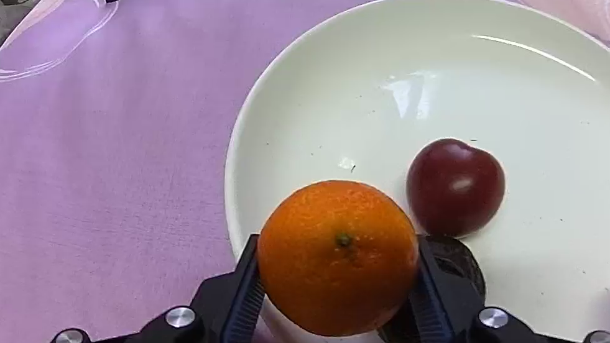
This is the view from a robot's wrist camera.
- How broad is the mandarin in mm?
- 42 millimeters
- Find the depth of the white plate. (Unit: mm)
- 214 millimeters
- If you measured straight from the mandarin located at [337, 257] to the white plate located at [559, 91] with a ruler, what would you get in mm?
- 200 millimeters
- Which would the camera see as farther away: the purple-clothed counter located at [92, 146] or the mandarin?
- the purple-clothed counter
